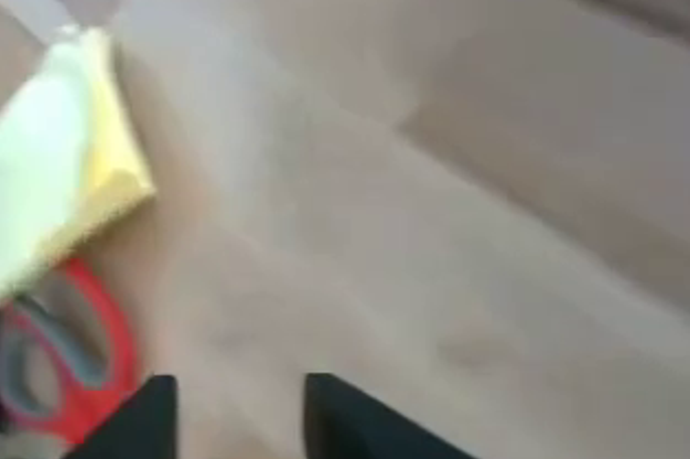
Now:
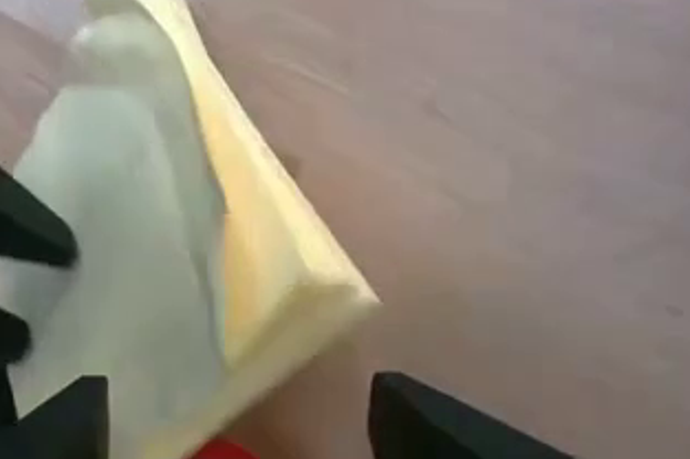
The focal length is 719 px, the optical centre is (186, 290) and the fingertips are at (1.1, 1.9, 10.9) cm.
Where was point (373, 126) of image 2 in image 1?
[177, 124]
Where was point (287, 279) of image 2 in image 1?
[111, 168]
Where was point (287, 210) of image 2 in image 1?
[116, 147]
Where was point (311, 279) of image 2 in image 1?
[122, 169]
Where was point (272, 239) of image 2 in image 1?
[110, 151]
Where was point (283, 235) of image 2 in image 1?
[116, 150]
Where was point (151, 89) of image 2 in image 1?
[76, 79]
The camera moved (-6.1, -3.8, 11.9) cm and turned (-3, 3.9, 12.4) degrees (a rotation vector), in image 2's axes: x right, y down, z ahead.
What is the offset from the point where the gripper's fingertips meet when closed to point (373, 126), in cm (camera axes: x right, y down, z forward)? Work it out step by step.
Same point in image 1: (177, 124)
Lens distortion: small
With the camera's turn undone = (177, 124) rotated by (3, -3.9, -12.4) degrees = (88, 94)
Parallax in x = 88 − 373 = -285 px
Pixels from centre = 88 − 186 = -98 px
Depth = (focal length × move right − pixels from centre × move ahead) / parallax = (719 × (-6.1) − (-98) × 11.9) / (-285) = (-4385.9 − (-1166.2)) / (-285) = -3219.7 / (-285) = 11.3 cm
Right of the camera = (x − centre x) × depth / focal length = (373 − 186) × 11.3 / 719 = 2.9 cm
Down from the camera = (y − centre y) × depth / focal length = (126 − 290) × 11.3 / 719 = -2.6 cm
Offset = (right, down, depth) − fingertips = (2.9, -2.6, 11.3) − (1.1, 1.9, 10.9) = (1.8, -4.5, 0.4) cm
Between the fingers? no
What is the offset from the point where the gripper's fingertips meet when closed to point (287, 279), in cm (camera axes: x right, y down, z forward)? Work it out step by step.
Same point in image 1: (111, 168)
Lens distortion: small
With the camera's turn undone = (111, 168) rotated by (3, -3.9, -12.4) degrees = (31, 152)
Parallax in x = 31 − 287 = -256 px
Pixels from centre = 31 − 186 = -155 px
Depth = (focal length × move right − pixels from centre × move ahead) / parallax = (719 × (-6.1) − (-155) × 11.9) / (-256) = (-4385.9 − (-1844.5)) / (-256) = -2541.4 / (-256) = 9.9 cm
Right of the camera = (x − centre x) × depth / focal length = (287 − 186) × 9.9 / 719 = 1.4 cm
Down from the camera = (y − centre y) × depth / focal length = (279 − 290) × 9.9 / 719 = -0.2 cm
Offset = (right, down, depth) − fingertips = (1.4, -0.2, 9.9) − (1.1, 1.9, 10.9) = (0.3, -2.1, -1.0) cm
Between the fingers? no
